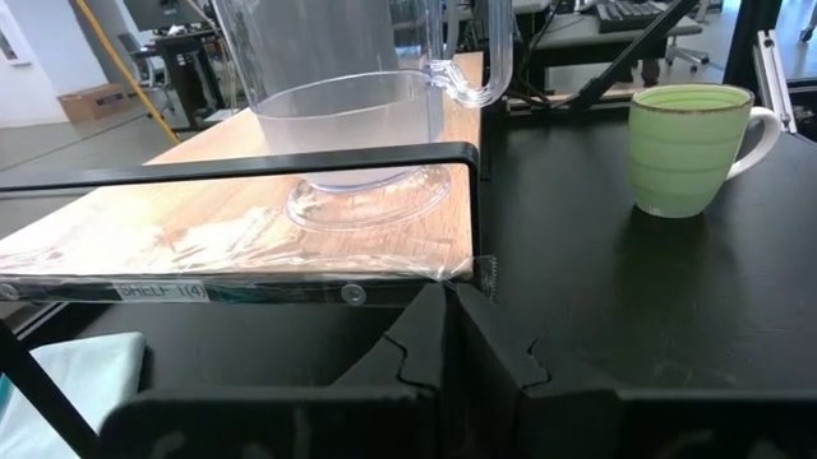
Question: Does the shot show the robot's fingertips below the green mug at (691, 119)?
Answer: yes

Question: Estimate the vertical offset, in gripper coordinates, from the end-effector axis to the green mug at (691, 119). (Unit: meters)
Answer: up 0.030

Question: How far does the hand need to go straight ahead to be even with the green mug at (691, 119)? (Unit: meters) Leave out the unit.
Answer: 0.235

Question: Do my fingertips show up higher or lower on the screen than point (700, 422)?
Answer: higher

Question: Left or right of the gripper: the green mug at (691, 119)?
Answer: right

